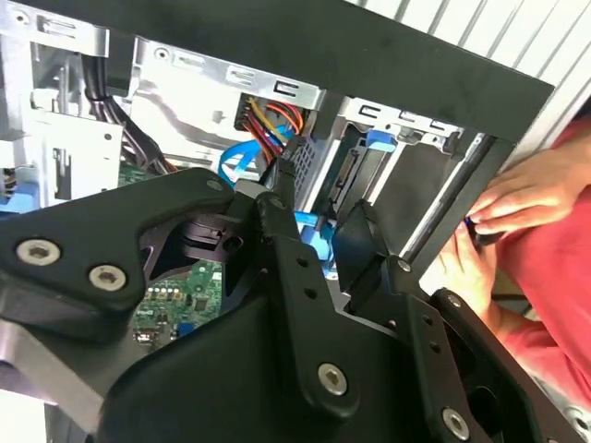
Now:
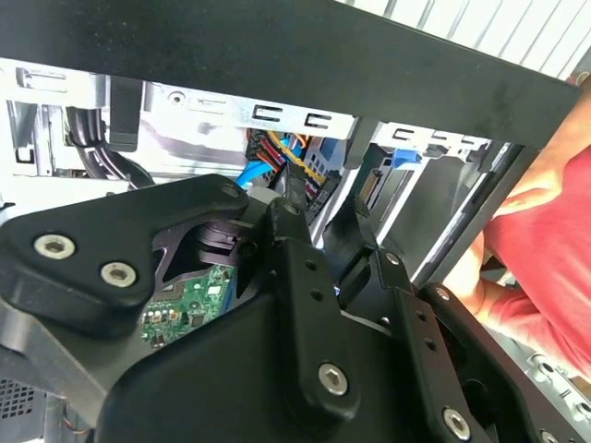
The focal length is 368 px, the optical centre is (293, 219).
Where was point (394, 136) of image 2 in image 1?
[361, 112]
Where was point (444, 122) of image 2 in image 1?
[408, 103]
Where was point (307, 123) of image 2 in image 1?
[276, 89]
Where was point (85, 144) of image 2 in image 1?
[95, 98]
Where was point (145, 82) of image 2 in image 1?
[137, 38]
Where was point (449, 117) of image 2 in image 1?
[412, 98]
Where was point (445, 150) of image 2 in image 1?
[420, 137]
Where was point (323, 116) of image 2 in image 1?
[291, 85]
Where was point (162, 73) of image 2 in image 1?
[149, 29]
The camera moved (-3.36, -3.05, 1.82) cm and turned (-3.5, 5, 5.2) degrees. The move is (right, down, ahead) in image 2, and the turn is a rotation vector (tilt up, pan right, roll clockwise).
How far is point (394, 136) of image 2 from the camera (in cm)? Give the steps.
Same point in image 1: (361, 112)
Lens distortion: small
Corrected for the turn = (361, 112) rotated by (3.5, -5, -5.2) degrees = (318, 84)
Disparity in x = 318 − 394 = -76 px
Pixels from centre = 318 − 293 = 25 px
Depth = (focal length × move right − pixels from centre × move ahead) ÷ disparity = (368 × (-3.36) − 25 × 1.82) ÷ (-76) = (-1236.48 − 45.5) ÷ (-76) = -1281.98 ÷ (-76) = 16.9 cm
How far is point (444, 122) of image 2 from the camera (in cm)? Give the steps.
Same point in image 1: (408, 103)
Lens distortion: small
Corrected for the turn = (408, 103) rotated by (3.5, -5, -5.2) degrees = (364, 72)
Disparity in x = 364 − 444 = -80 px
Pixels from centre = 364 − 293 = 71 px
Depth = (focal length × move right − pixels from centre × move ahead) ÷ disparity = (368 × (-3.36) − 71 × 1.82) ÷ (-80) = (-1236.48 − 129.22) ÷ (-80) = -1365.7 ÷ (-80) = 17.1 cm
